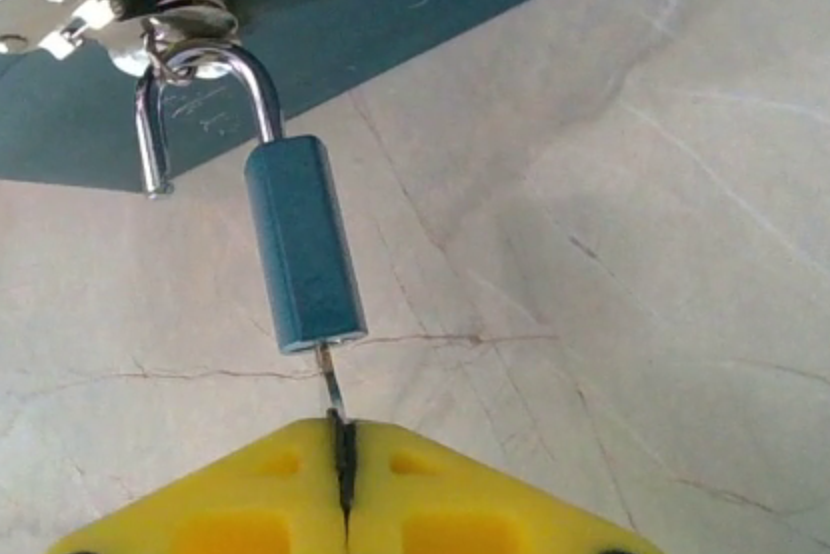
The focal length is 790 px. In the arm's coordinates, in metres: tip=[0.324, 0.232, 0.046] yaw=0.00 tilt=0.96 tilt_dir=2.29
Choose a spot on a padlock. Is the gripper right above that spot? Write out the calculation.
Padlock: pixel (307, 259)
Where the gripper would land: (512, 435)
Offset right in the image ≈ 0.001 m
Offset up in the image ≈ 0.024 m
Image right, in the arm's axes = (cos(yaw), sin(yaw)) = (cos(0.00), sin(0.00)) = (1.000, 0.000)
Image up, in the arm's axes = (-sin(yaw), cos(yaw)) = (0.000, 1.000)
Move = offset right × image right + offset up × image up = 0.001 × (1.000, 0.000) + 0.024 × (0.000, 1.000) = (0.001, 0.024) m
Goal = tip + move = (0.324, 0.232) + (0.001, 0.024) = (0.325, 0.256) m
Distance to move = √(0.001² + 0.024²) = 0.024 m
Lined up (within 0.02 m)? 0.024 ≥ 0.02, so no
